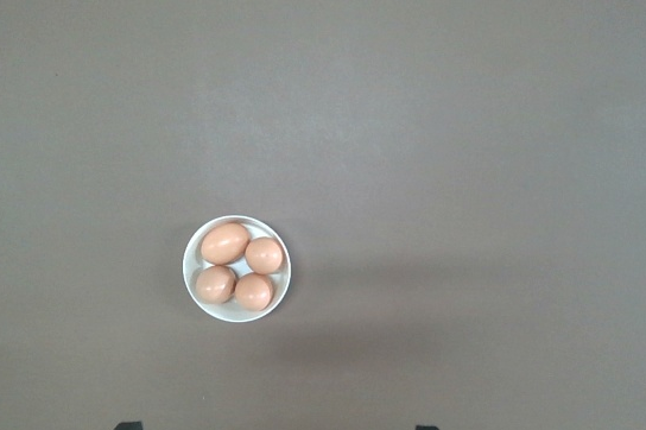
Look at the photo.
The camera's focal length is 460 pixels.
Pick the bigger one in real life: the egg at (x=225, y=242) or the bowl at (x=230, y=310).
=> the bowl
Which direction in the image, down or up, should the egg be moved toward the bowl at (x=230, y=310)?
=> down
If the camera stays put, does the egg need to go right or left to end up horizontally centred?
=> right
